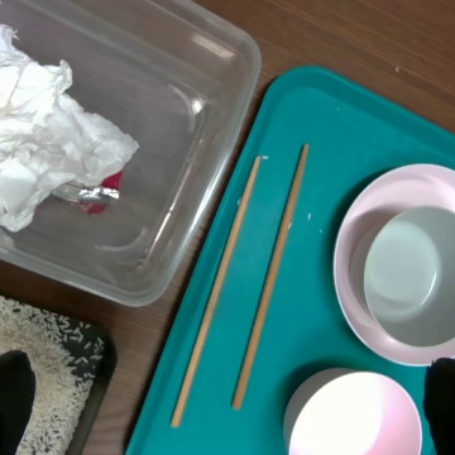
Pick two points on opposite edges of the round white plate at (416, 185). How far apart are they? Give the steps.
Real span: about 18.6 cm
Edge pixels: (420, 164), (420, 364)
Apparent span = 364 - 164 = 200 px
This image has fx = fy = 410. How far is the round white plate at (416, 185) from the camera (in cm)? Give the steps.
Depth = focal length * real span / apparent span = 410 * 18.6 / 200 = 38.1 cm
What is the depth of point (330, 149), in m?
0.38
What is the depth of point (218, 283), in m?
0.35
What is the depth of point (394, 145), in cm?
39.4
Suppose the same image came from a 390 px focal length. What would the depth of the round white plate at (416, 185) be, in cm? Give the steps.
Depth = focal length * real span / apparent span = 390 * 18.6 / 200 = 36.3 cm
